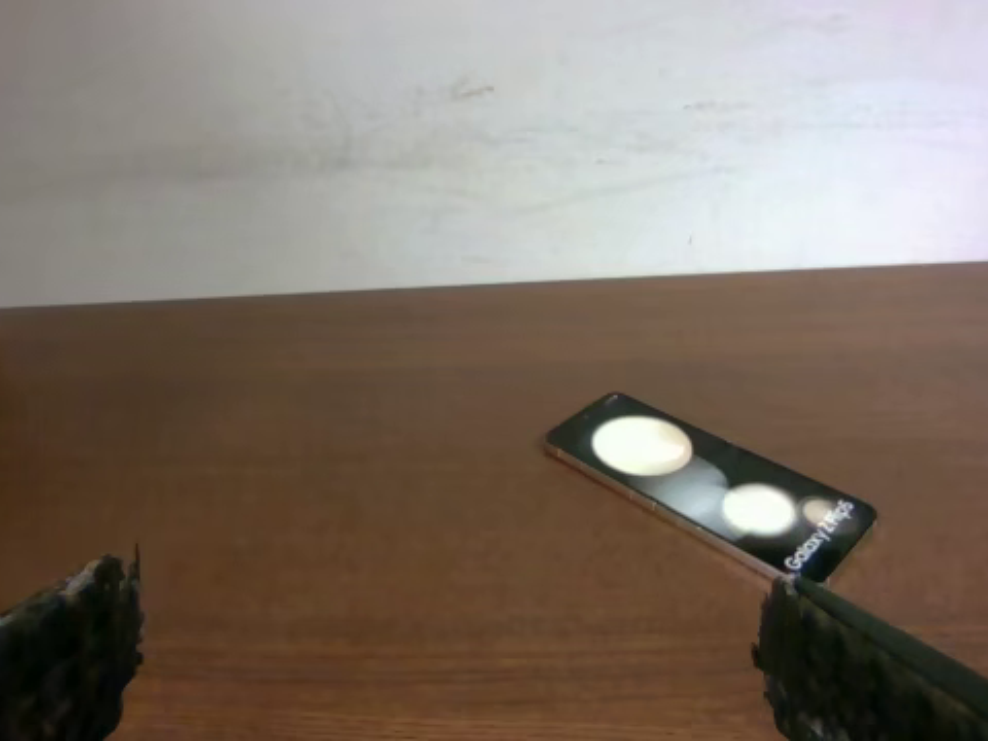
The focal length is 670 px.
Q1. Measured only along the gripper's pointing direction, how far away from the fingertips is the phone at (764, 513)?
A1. 0.203 m.

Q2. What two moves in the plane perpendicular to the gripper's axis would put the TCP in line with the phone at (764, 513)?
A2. Right by 0.155 m, down by 0.143 m.

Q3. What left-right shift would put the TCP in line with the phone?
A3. Right by 0.155 m.

